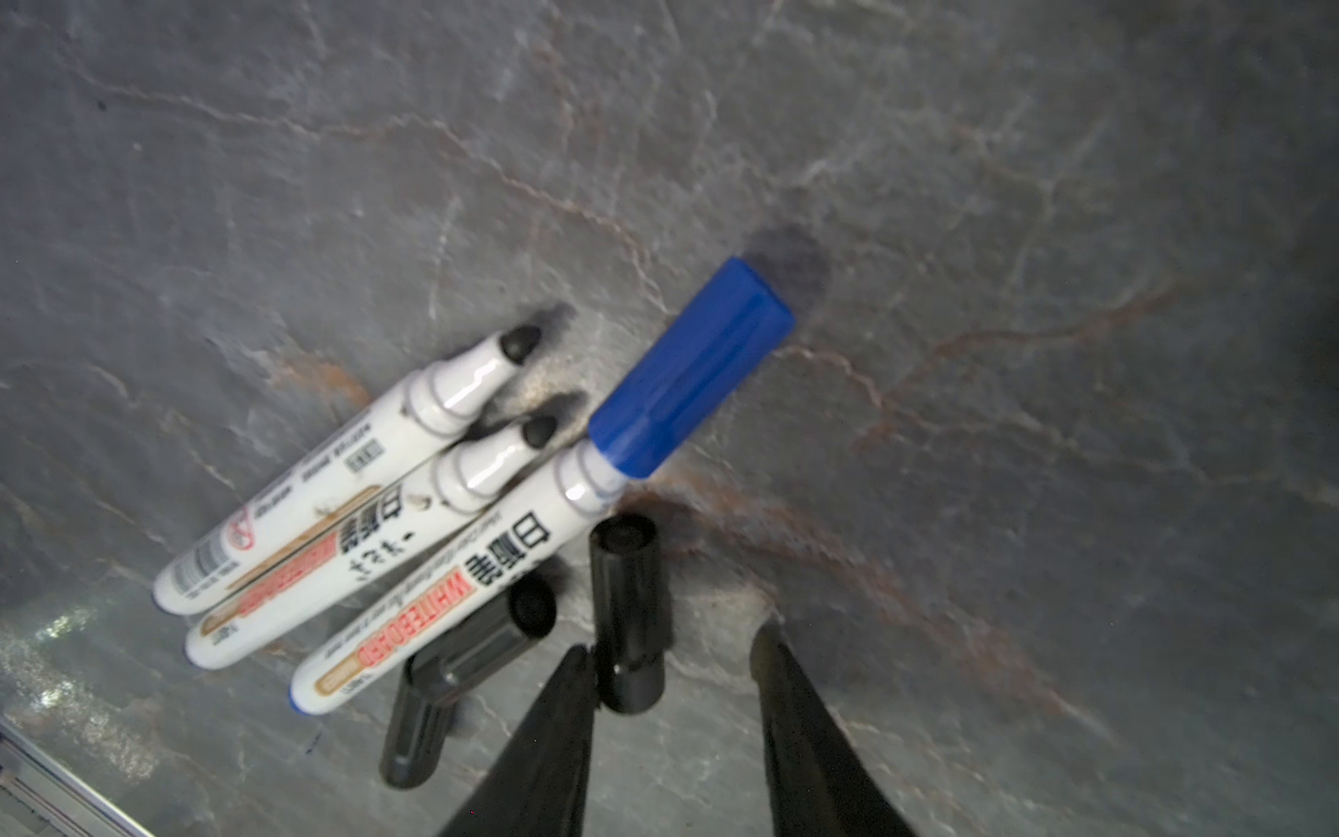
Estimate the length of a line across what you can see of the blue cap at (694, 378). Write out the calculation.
True size ≈ 1.3 cm
Opposite edges: (655, 343), (721, 403)
Size in pixels = √((721 - 655)² + (403 - 343)²) = 89 px
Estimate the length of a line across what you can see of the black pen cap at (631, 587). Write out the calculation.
True size ≈ 3.6 cm
Opposite edges: (628, 514), (637, 714)
Size in pixels = √((637 - 628)² + (714 - 514)²) = 200 px
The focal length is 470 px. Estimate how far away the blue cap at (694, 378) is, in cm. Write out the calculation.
Distance = focal length · true size / size in pixels = 470 · 1.3 / 89 = 6.9 cm
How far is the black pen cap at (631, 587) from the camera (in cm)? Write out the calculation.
Distance = focal length · true size / size in pixels = 470 · 3.6 / 200 = 8.5 cm
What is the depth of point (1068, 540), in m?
0.075
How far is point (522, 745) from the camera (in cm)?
6.6
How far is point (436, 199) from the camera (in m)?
0.081
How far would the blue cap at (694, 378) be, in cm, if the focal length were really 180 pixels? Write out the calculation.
Distance = focal length · true size / size in pixels = 180 · 1.3 / 89 = 2.6 cm
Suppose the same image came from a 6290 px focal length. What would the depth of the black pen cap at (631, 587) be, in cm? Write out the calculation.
Distance = focal length · true size / size in pixels = 6290 · 3.6 / 200 = 113.2 cm
